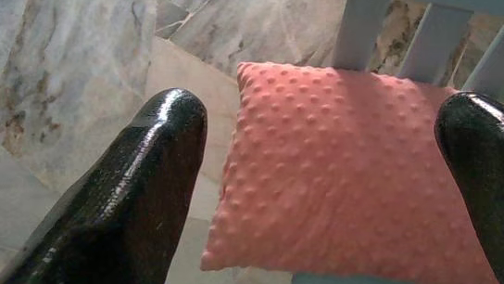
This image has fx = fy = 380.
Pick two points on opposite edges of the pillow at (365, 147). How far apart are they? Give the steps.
Actual size ≈ 22.1 cm
Endpoints: (353, 273), (373, 74)
Size in pixels = sqrt((373 - 353)^2 + (273 - 74)^2) = 200 px
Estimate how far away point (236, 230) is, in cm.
37.9
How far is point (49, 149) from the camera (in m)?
0.759
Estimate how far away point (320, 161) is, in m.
0.392
